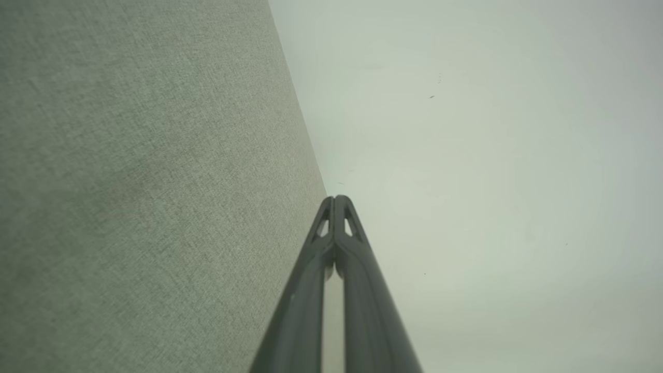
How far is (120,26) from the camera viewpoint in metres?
0.140

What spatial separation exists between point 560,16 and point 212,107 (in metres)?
0.547

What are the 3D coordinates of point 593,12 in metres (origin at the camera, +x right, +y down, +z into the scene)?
(0.426, -0.302, 0.372)

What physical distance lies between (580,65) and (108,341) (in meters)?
0.676

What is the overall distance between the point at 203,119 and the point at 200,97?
0.059ft

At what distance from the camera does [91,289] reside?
0.114 meters

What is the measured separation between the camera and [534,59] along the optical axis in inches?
16.14

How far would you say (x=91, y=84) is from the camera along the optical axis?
12.2 cm

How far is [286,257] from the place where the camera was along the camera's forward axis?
29.0 centimetres

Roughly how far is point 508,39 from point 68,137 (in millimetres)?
564

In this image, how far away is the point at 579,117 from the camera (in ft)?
1.420

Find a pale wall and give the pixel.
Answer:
(491, 155)

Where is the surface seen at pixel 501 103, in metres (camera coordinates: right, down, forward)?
(0.307, -0.170, 0.445)

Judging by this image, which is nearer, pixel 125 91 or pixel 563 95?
pixel 125 91

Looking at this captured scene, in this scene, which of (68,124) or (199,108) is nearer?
(68,124)

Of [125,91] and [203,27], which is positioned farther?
[203,27]

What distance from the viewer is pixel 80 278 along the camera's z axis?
110mm

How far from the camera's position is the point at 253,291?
226 mm
